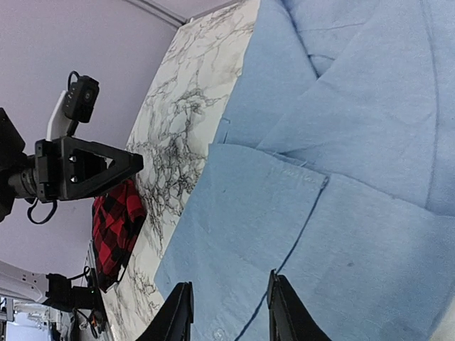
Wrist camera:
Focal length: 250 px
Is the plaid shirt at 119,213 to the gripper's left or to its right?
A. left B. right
A
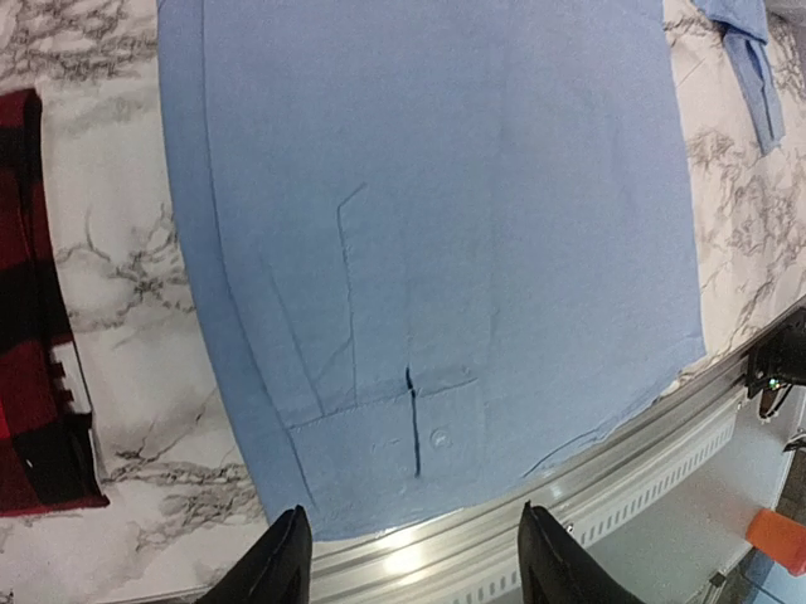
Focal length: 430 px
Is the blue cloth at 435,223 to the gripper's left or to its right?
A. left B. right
B
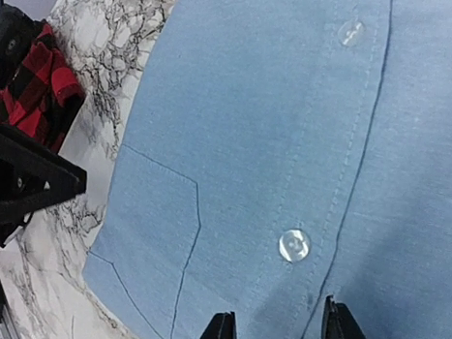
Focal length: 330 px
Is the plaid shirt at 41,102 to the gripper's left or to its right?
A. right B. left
B
